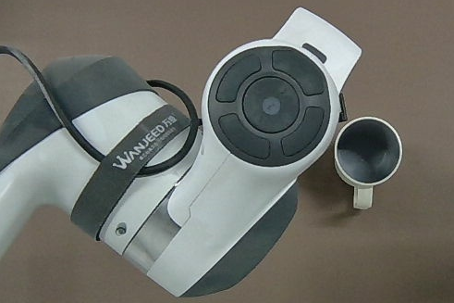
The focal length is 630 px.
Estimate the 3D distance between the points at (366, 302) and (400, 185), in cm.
16.2
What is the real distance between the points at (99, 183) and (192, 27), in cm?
54.5
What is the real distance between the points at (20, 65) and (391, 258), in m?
0.572
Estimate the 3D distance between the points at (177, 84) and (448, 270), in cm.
44.5
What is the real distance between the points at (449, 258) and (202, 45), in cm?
44.5
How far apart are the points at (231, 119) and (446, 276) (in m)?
0.572
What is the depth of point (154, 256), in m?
0.387
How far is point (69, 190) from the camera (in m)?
0.381
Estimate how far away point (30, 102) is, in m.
0.371
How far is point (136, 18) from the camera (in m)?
0.880
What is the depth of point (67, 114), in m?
0.370
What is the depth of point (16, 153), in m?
0.368
